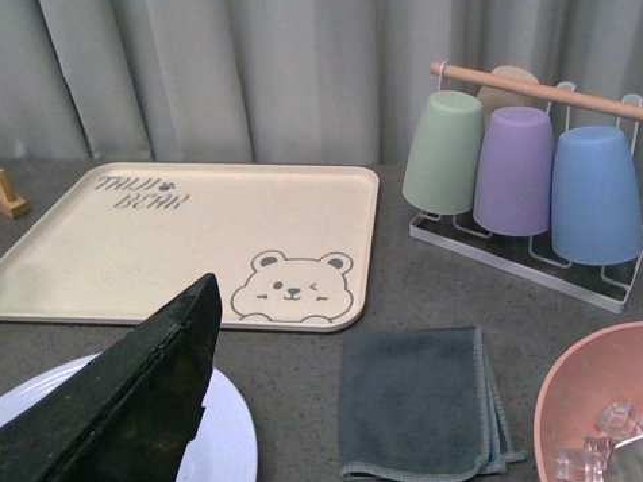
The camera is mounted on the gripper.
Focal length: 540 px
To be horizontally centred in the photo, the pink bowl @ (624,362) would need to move left.
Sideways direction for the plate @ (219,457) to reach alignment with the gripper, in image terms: right.
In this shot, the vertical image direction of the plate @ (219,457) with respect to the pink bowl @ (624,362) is down.
